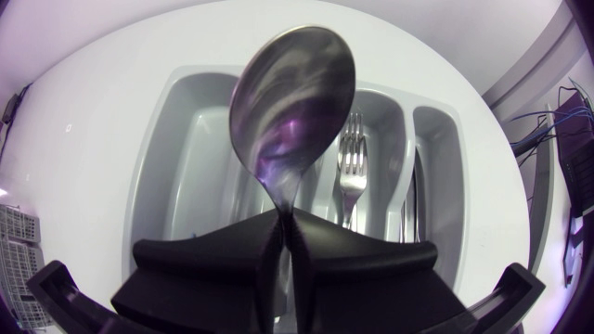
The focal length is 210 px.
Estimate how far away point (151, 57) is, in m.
0.255
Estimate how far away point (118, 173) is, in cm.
19.3
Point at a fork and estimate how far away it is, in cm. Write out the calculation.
Pixel: (351, 176)
Endpoints: (353, 113), (353, 211)
Size in the image = 211 − 113 = 98 px
Actual size ≈ 8.5 cm
Depth = focal length × actual size ÷ size in the image = 210 × 8.5 ÷ 98 = 18.2 cm
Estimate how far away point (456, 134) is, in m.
0.153
